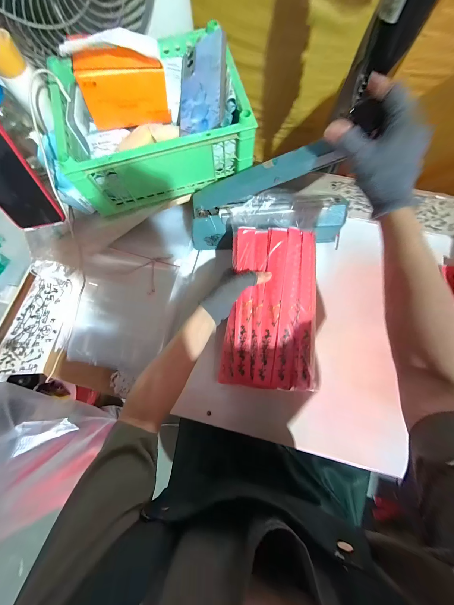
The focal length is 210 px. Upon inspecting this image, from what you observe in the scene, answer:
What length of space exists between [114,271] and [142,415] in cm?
28.9

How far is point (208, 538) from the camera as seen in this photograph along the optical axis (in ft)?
0.672

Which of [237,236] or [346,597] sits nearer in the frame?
[346,597]

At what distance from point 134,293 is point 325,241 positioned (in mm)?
435

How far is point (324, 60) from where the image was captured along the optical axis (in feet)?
1.791

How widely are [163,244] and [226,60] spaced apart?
1.013ft

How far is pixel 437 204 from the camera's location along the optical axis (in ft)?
1.339

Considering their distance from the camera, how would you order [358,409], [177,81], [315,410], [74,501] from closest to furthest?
[74,501] < [177,81] < [358,409] < [315,410]

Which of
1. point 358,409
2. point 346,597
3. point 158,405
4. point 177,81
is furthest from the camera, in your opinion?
point 358,409

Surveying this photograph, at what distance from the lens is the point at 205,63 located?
32.8 centimetres

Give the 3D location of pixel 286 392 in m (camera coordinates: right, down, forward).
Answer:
(0.101, 0.152, 0.358)

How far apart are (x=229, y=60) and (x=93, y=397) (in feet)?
3.082

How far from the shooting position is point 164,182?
1.220 feet

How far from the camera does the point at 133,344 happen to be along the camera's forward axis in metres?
0.439

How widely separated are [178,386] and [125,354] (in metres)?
0.164

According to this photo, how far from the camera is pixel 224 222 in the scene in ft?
1.344

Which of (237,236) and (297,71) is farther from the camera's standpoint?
(297,71)

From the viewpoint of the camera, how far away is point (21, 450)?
0.417m

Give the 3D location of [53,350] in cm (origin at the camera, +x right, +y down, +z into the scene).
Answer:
(-35.6, 9.8, 43.8)

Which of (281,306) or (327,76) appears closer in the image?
(281,306)

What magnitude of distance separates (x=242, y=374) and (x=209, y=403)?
0.095 meters

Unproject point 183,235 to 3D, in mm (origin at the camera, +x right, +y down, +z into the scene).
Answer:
(-98, -150, 477)

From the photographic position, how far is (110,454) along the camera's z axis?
9.48 inches
